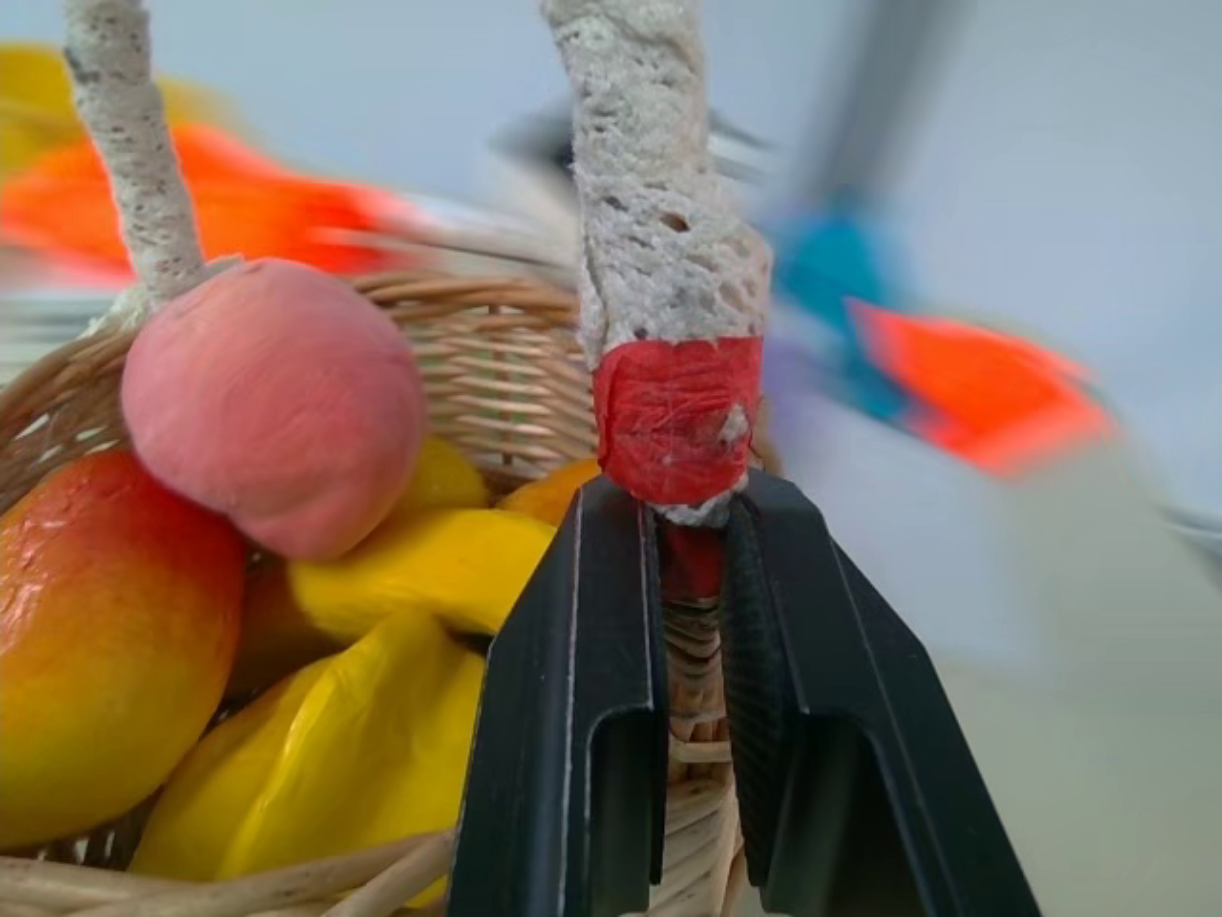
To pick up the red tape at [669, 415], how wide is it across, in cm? 1.6 centimetres.
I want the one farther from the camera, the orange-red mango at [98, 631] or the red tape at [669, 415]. The orange-red mango.
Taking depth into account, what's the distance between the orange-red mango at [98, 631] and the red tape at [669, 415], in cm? 12.5 centimetres.
